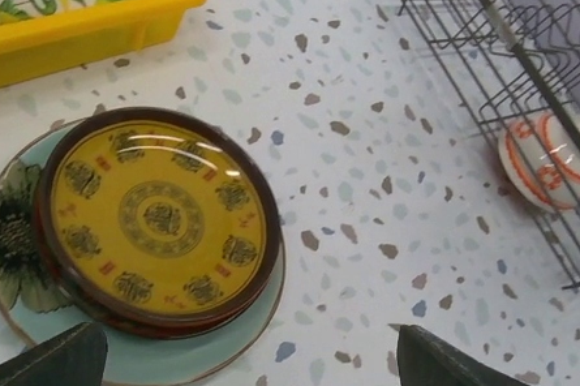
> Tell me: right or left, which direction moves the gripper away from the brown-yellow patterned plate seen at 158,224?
right
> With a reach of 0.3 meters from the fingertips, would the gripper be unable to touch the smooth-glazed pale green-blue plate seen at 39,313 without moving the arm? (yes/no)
no
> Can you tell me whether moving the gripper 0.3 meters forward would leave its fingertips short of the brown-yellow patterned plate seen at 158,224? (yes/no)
no
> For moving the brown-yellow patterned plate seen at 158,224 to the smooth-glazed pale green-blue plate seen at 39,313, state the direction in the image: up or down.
down
